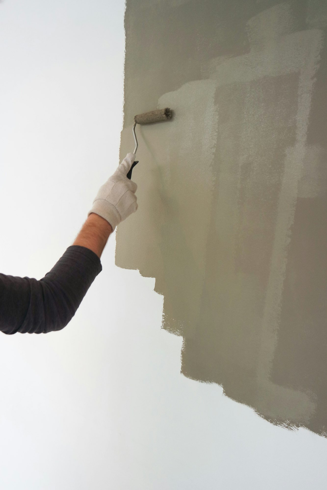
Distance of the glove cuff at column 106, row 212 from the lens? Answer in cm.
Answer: 89.6cm
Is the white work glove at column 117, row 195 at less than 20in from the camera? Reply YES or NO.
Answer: NO
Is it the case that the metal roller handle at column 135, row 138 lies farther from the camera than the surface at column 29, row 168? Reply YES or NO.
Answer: NO
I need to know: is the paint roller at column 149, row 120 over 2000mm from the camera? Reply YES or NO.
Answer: NO
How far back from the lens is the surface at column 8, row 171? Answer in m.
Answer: 1.345m
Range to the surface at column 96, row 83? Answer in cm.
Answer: 108.8cm
